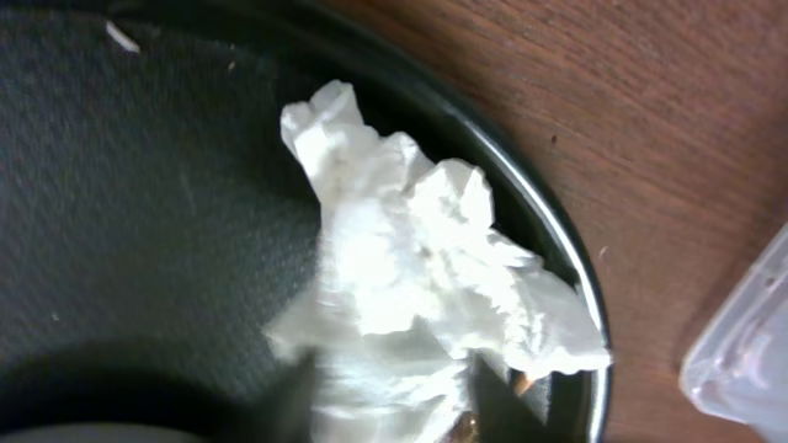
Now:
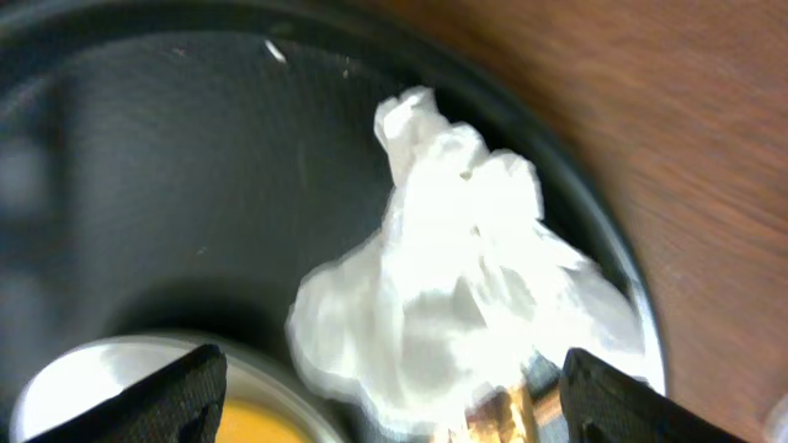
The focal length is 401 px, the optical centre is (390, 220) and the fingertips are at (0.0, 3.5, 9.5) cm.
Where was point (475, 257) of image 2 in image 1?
[428, 281]
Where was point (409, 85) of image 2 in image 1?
[319, 79]
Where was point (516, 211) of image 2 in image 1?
[472, 222]
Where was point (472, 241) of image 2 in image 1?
[422, 265]
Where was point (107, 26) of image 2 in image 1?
out of view
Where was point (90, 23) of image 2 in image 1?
out of view
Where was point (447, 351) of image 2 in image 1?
[416, 398]
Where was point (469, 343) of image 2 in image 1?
[435, 385]
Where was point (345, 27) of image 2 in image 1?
[222, 2]
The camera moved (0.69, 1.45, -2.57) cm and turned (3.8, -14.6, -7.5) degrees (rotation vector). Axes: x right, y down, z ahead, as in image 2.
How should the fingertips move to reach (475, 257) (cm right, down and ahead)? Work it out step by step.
Same point in image 1: (428, 281)
Lens distortion: small
Without the rotation = (428, 281) rotated by (-3.8, 14.6, 7.5) degrees = (526, 325)
Shift in y = 325 - 257 = 68 px
Pixels from centre = 325 - 220 = 105 px
Depth = (focal length * move down - pixels from centre * move ahead) / shift = (401 * 1.45 - 105 * (-2.57)) / 68 = (581.45 - (-269.85)) / 68 = 851.3 / 68 = 12.5 cm
Right of the camera = (x - centre x) * depth / focal length = (475 - 390) * 12.5 / 401 = 2.6 cm
Down from the camera = (y - centre y) * depth / focal length = (257 - 220) * 12.5 / 401 = 1.2 cm
From the fingertips = (right, down, depth) - fingertips = (2.6, 1.2, 12.5) - (0.0, 3.5, 9.5) = (2.6, -2.3, 3.0) cm
If I closed now, would that point be between the fingertips? no
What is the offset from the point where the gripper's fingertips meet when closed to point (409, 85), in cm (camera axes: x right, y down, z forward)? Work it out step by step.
Same point in image 1: (319, 79)
Lens distortion: small
Without the rotation = (319, 79) rotated by (-3.8, 14.6, 7.5) degrees = (439, 108)
Shift in x = 439 - 409 = 30 px
Pixels from centre = 439 - 390 = 49 px
Depth = (focal length * move right - pixels from centre * move ahead) / shift = (401 * 0.69 - 49 * (-2.57)) / 30 = (276.69 - (-125.93)) / 30 = 402.62 / 30 = 13.4 cm
Right of the camera = (x - centre x) * depth / focal length = (409 - 390) * 13.4 / 401 = 0.6 cm
Down from the camera = (y - centre y) * depth / focal length = (85 - 220) * 13.4 / 401 = -4.5 cm
From the fingertips = (right, down, depth) - fingertips = (0.6, -4.5, 13.4) - (0.0, 3.5, 9.5) = (0.6, -8.0, 3.9) cm
If I closed now, would that point be between the fingertips? no
